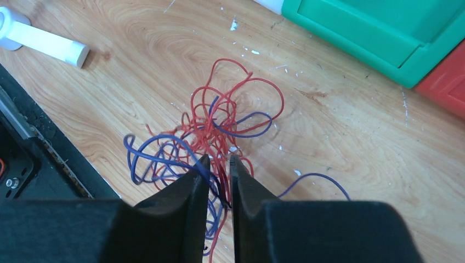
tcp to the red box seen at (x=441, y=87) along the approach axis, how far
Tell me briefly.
I'd say 4 cm.

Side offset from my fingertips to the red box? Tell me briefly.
Looks like 14 cm right.

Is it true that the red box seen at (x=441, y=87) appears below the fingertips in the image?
No.

